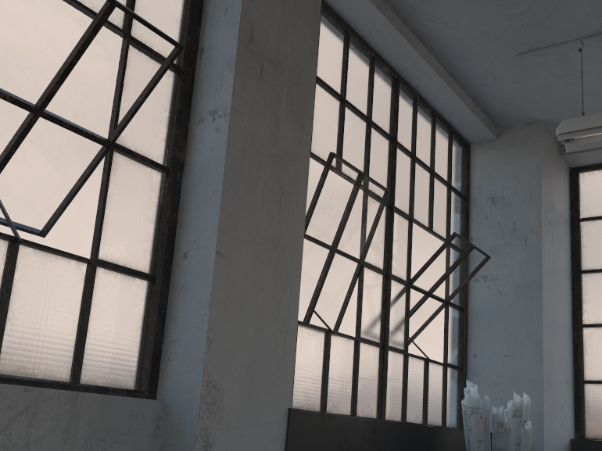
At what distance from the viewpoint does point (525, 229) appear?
5.14m

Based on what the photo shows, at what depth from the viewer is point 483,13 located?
4116 mm

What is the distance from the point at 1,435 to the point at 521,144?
4384 mm

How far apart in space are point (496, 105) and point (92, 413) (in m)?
3.88

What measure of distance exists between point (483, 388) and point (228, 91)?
3.18 meters

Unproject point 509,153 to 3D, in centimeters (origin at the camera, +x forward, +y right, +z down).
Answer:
(540, 162, -56)

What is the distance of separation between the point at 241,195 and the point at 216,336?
23.1 inches

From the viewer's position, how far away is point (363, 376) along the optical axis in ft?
12.9

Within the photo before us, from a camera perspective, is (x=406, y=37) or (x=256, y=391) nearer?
(x=256, y=391)

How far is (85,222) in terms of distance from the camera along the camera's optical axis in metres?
16.0

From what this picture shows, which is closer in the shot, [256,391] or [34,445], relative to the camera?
[34,445]

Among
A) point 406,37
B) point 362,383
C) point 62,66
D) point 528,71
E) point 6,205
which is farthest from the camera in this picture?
point 528,71

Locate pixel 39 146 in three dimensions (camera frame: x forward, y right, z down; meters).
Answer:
(2.48, -0.92, -0.28)

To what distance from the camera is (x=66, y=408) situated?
7.37ft

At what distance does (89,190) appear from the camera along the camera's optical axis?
16.2 m

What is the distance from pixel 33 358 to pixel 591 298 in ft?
15.1

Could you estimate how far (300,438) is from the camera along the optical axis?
116 inches

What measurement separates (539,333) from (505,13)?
7.22 ft

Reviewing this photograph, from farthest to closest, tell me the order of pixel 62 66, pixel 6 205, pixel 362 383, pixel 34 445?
pixel 362 383 → pixel 6 205 → pixel 62 66 → pixel 34 445

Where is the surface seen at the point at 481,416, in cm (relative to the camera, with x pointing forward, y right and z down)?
(389, 103, 109)

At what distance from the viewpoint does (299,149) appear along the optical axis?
10.5 ft

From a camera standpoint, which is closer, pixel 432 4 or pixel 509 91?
pixel 432 4

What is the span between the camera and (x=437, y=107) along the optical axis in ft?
16.6
